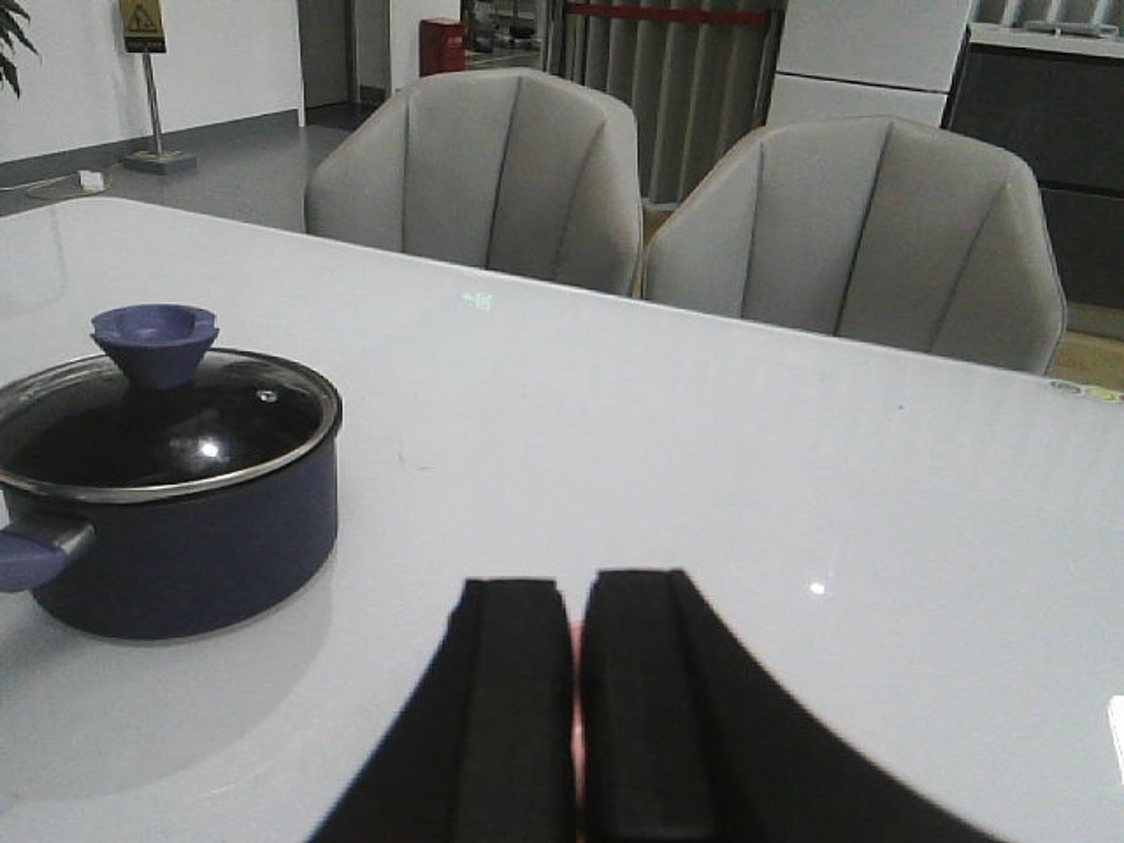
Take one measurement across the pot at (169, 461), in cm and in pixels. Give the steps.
Physical size ≈ 16.6 cm
Opposite edges: (171, 306), (171, 636)
Apparent size = 636 - 306 = 330 px
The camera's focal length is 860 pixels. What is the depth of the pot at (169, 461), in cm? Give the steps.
Distance from the camera = focal length × physical size / apparent size = 860 × 16.6 / 330 = 43.3 cm
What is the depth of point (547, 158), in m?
1.124
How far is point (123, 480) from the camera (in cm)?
38.3
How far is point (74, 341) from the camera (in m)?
0.720
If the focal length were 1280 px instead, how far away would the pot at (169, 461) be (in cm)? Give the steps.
Distance from the camera = focal length × physical size / apparent size = 1280 × 16.6 / 330 = 64.4 cm
